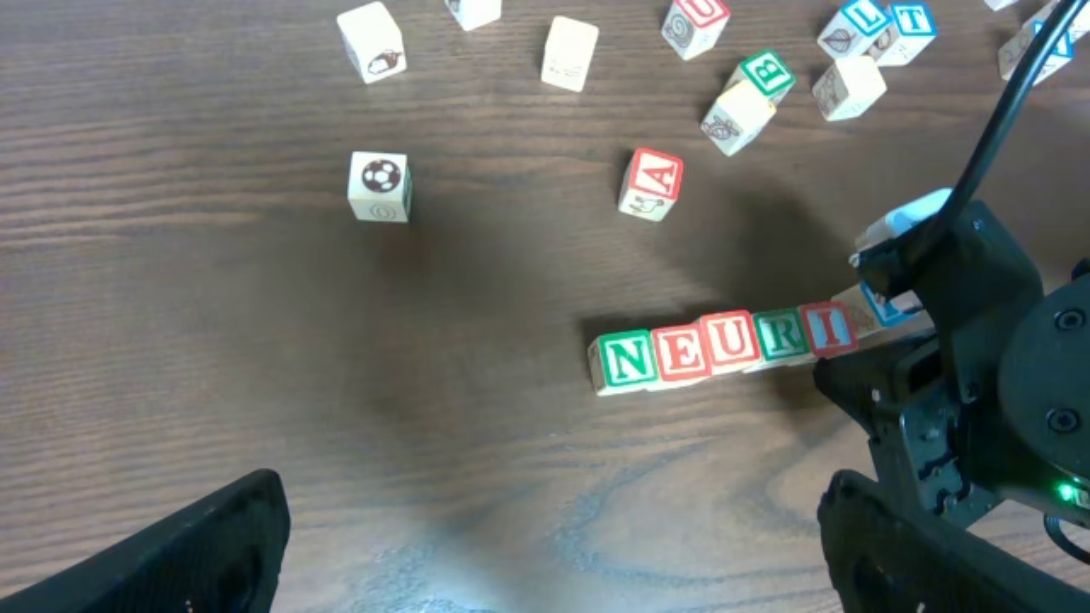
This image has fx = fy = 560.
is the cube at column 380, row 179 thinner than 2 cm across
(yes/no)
no
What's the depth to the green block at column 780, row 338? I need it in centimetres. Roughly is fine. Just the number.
31
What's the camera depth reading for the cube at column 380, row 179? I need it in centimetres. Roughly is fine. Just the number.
31
